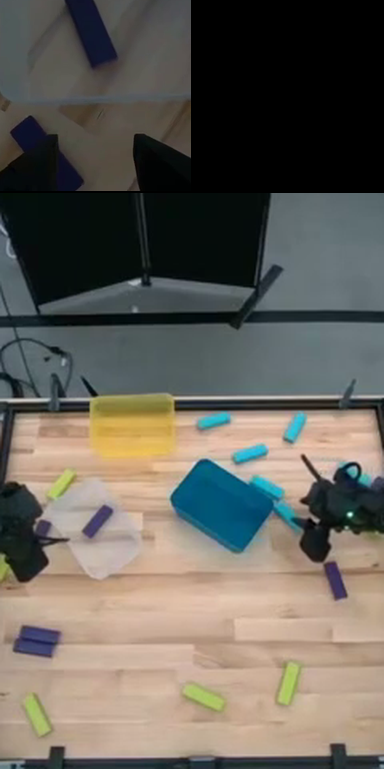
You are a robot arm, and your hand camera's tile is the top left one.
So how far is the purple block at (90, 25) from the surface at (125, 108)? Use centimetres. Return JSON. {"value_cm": 8.2}
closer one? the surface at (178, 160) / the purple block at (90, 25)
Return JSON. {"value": "surface at (178, 160)"}
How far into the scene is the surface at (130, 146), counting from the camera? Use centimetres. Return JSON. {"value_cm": 22.7}
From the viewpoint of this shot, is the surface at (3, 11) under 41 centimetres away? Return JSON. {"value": true}
